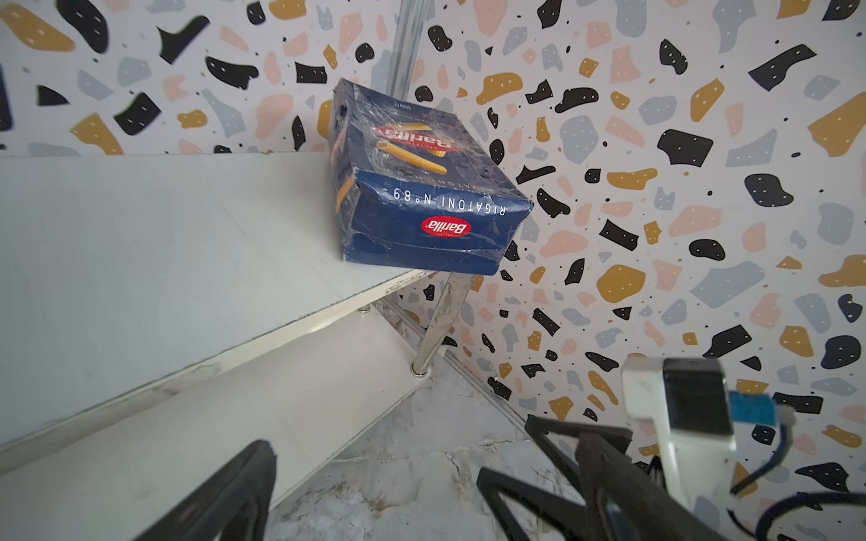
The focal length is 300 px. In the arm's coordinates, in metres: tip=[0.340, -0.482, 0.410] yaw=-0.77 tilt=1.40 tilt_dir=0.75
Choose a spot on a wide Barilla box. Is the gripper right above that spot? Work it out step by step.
Wide Barilla box: pixel (431, 209)
Going straight down, the gripper lands at: (386, 523)
Offset right in the image ~ 0.000 m
Offset up in the image ~ 0.148 m
Image right, in the arm's axes = (cos(yaw), sin(yaw)) = (cos(-0.77), sin(-0.77)) = (0.718, -0.696)
Image up, in the arm's axes = (-sin(yaw), cos(yaw)) = (0.696, 0.718)
Move = offset right * image right + offset up * image up = 0.000 * (0.718, -0.696) + 0.148 * (0.696, 0.718) = (0.103, 0.106) m
New position = tip + move = (0.340, -0.482) + (0.103, 0.106) = (0.443, -0.376) m
Length of the move = sqrt(0.103**2 + 0.106**2) = 0.148 m
Lined up (within 0.02 m)? 0.148 >= 0.02, so no
